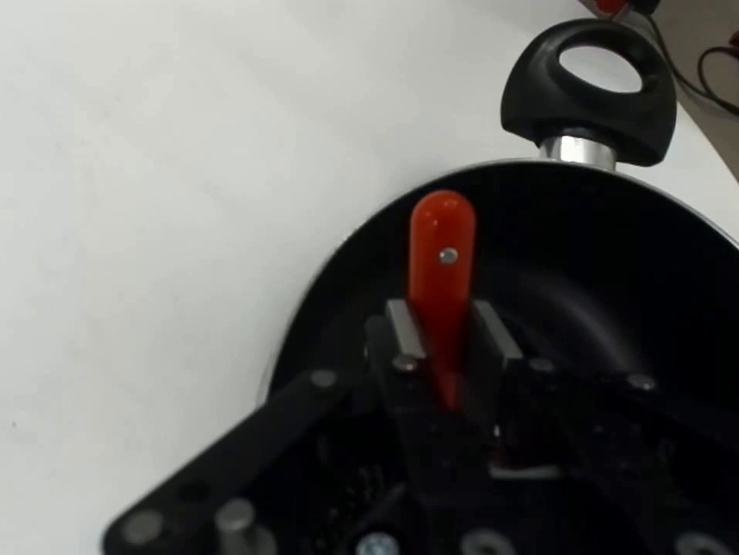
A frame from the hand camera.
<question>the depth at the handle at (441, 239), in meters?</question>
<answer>0.155 meters</answer>
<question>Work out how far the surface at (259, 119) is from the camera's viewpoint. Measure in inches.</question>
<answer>13.3 inches</answer>
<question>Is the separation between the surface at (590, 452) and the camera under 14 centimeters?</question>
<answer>Yep</answer>
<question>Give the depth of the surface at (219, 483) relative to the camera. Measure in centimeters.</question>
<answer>9.1 centimeters</answer>
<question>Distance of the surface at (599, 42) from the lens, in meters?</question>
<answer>0.268 meters</answer>
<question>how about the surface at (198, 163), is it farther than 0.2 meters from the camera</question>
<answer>Yep</answer>
